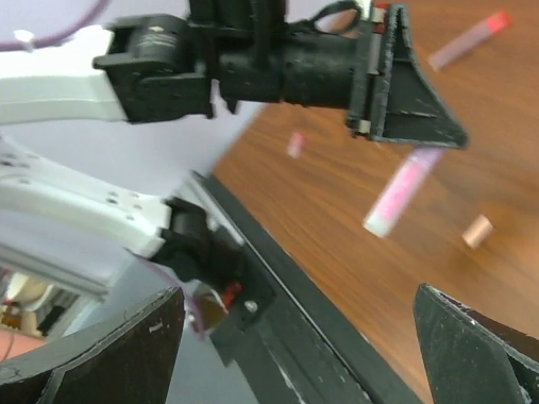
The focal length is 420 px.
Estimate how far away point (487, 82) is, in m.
0.50
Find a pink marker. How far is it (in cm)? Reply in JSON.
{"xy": [418, 164], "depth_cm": 36.4}
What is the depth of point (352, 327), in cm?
47.2
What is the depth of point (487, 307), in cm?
39.2
